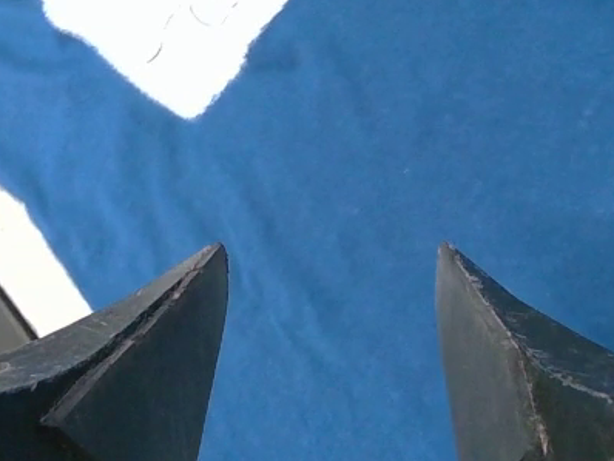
Question: Is the surface at 94,441 further back in the scene than the surface at 406,153?
[1] Yes [2] No
Answer: 2

Question: Give the 3D distance separating the surface at 133,253 and the surface at 70,51.
[1] 0.218m [2] 0.055m [3] 0.109m
Answer: 3

Question: What's the depth of the surface at 168,108 in this frame?
[1] 0.295m [2] 0.080m [3] 0.124m [4] 0.191m
Answer: 1

Question: Estimate the camera's range to the surface at 70,51.
[1] 0.617m [2] 0.083m [3] 0.161m [4] 0.316m
Answer: 4

Question: How far off is the surface at 71,170 from whoever took this picture?
[1] 0.534m [2] 0.331m [3] 0.205m
Answer: 2

